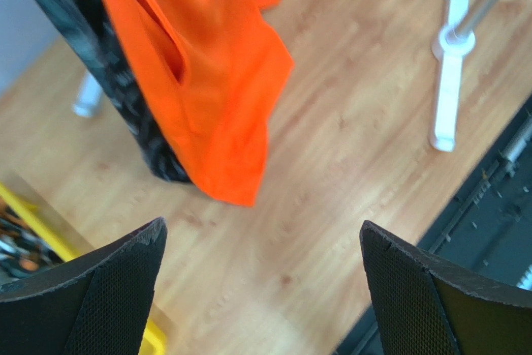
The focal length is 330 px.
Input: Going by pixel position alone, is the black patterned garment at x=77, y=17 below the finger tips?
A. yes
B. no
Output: B.
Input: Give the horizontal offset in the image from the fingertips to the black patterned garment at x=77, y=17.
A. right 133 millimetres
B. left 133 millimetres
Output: B.
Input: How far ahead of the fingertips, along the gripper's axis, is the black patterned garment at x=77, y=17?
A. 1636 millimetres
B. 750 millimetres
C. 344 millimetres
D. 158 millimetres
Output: D.
